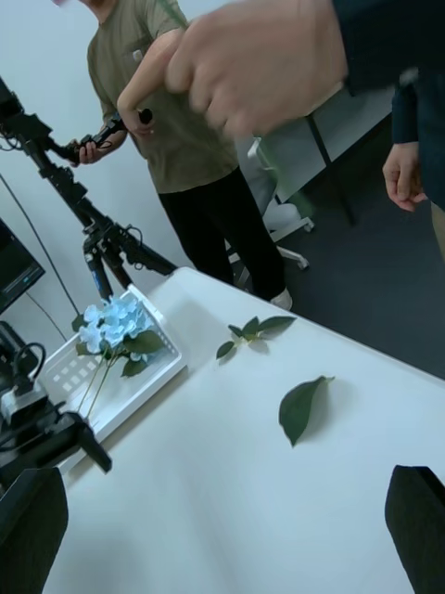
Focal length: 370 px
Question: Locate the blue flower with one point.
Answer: <117, 322>

